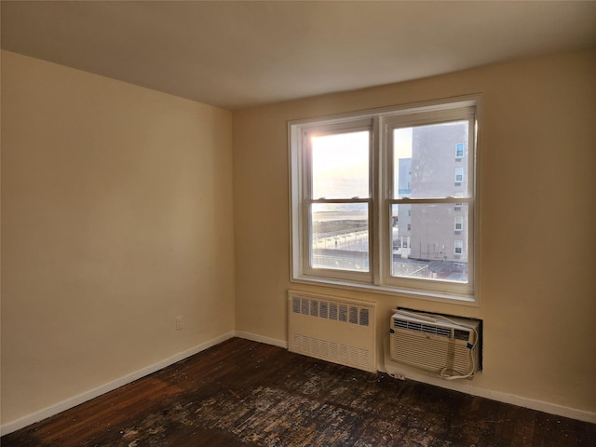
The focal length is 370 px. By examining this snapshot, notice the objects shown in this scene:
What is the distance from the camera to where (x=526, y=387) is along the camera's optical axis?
2.63 m

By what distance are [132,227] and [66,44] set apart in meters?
1.39

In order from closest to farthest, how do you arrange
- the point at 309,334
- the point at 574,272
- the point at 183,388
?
the point at 574,272 → the point at 183,388 → the point at 309,334

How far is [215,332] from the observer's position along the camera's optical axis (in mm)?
3893

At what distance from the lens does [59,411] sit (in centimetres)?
260

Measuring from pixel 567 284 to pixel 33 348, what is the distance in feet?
11.7

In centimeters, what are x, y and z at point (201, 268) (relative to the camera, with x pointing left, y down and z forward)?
(96, 45, 371)

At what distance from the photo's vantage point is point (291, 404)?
8.87 ft

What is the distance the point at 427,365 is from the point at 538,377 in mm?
734

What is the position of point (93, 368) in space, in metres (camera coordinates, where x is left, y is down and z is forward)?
(1.55, 1.10, 2.81)

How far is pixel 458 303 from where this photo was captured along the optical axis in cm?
286

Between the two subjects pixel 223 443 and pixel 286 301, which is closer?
pixel 223 443

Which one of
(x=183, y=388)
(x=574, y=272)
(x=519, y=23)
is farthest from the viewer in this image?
(x=183, y=388)

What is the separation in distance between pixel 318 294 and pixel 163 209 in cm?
162

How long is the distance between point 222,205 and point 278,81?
1.50 meters

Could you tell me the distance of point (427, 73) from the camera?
9.12 ft

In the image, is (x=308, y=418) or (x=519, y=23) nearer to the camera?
(x=519, y=23)

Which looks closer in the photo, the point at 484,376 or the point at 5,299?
the point at 5,299

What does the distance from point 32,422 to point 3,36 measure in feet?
7.87

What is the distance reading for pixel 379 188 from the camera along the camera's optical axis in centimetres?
327

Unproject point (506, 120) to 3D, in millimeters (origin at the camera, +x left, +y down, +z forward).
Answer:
(-1466, -725, 2621)

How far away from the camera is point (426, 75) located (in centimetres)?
285

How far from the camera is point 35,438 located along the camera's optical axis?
232 centimetres
